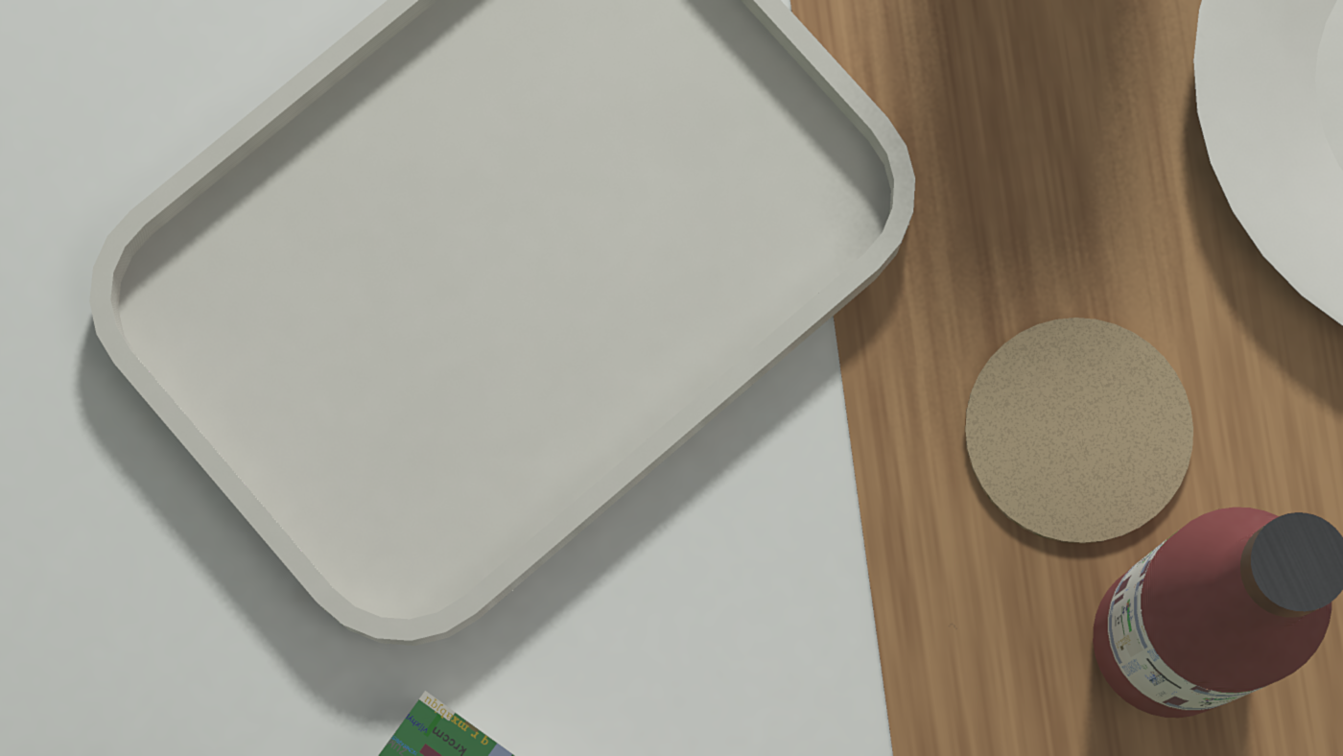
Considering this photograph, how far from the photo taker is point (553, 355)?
1.142 m

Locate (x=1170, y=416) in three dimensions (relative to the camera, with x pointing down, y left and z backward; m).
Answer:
(0.015, -0.190, -1.137)

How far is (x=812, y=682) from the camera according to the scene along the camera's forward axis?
1.124 m

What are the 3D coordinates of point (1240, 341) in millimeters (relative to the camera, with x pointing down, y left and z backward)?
(-14, -218, -1147)

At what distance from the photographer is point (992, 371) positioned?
114.1 centimetres

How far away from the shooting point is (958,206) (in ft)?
3.795

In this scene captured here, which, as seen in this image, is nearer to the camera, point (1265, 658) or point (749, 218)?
point (1265, 658)

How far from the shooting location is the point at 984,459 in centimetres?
113.4

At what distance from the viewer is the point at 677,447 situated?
1.136m

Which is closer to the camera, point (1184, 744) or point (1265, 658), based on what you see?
point (1265, 658)

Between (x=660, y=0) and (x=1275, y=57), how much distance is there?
0.786 feet

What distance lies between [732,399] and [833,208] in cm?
8.5

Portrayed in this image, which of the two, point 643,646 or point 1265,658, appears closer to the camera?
point 1265,658

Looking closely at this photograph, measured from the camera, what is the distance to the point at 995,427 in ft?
3.729

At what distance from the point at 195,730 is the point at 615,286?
231 mm

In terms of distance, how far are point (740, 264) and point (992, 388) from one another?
10.7 cm

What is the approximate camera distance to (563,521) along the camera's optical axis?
1.114 m
